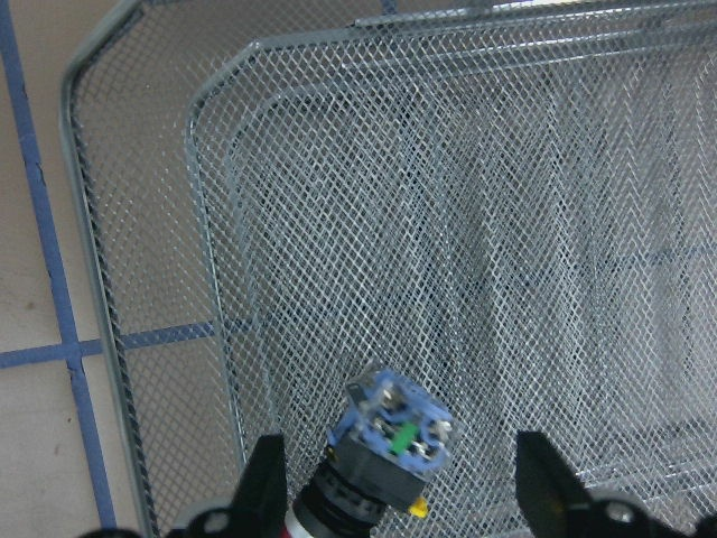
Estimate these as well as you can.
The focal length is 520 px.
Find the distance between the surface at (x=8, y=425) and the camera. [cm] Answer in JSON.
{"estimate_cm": 33.6}
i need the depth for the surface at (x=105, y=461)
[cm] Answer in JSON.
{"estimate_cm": 34.6}
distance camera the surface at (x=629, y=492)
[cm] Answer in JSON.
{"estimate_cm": 30.2}
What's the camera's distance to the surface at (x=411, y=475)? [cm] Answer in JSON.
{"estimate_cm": 19.9}
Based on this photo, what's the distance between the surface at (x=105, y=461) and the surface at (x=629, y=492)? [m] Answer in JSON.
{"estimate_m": 0.329}
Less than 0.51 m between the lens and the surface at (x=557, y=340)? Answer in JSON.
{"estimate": true}
